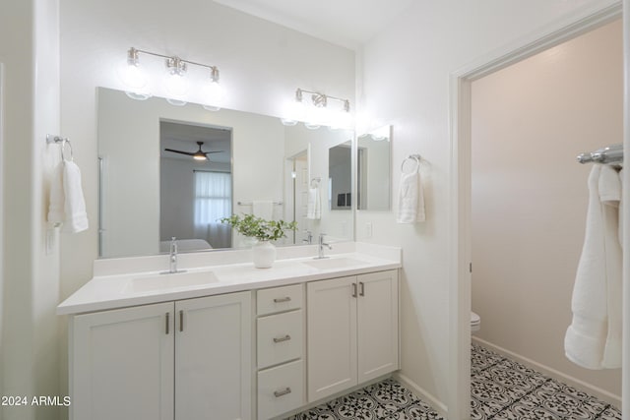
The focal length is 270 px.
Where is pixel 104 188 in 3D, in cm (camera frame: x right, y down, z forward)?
(-122, -13, 159)

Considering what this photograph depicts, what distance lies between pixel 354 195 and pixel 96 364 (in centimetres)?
203

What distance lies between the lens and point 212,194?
6.23 ft

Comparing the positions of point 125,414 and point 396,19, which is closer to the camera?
point 125,414

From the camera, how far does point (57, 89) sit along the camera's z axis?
1472 millimetres

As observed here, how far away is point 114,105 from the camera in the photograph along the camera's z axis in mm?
1621

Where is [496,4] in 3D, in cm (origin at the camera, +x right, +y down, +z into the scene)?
(94, -107, 143)

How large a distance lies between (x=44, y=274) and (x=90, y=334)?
16.7 inches

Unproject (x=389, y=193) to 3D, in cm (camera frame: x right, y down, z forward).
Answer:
(58, -13, 215)

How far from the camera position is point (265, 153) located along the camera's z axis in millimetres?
2102

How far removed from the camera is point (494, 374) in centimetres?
206

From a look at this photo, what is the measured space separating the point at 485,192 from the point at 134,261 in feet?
9.21

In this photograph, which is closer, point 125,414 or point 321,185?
point 125,414

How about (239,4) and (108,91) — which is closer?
(108,91)

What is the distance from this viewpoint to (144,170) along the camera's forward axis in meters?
1.69

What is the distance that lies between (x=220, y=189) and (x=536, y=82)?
99.0 inches

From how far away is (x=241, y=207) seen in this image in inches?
78.2

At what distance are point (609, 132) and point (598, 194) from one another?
69.5 inches

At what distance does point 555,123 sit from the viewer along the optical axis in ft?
6.56

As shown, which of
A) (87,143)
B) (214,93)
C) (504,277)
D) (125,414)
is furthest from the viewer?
(504,277)

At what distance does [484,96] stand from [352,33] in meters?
1.31

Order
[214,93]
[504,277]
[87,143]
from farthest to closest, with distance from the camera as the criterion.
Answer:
1. [504,277]
2. [214,93]
3. [87,143]

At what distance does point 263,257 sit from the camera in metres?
1.84
